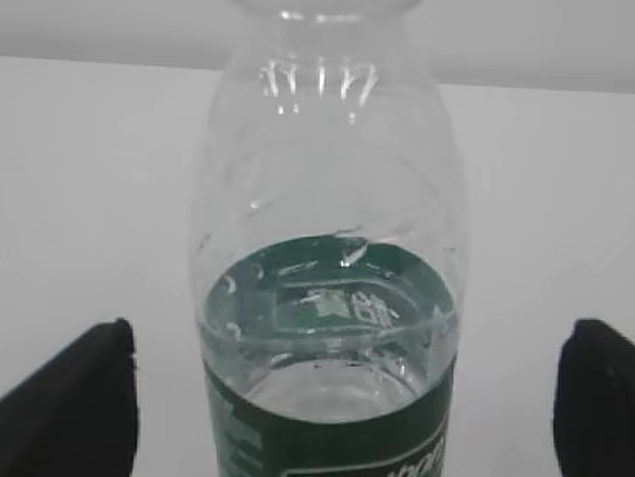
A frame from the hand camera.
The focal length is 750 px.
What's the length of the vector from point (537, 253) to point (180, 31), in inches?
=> 10.8 in.
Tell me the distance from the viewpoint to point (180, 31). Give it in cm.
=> 47.4 cm.
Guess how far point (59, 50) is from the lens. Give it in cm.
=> 49.8 cm.
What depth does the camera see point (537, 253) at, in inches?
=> 12.4 in.
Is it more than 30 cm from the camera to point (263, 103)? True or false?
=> True.
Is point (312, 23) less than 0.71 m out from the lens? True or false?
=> True.
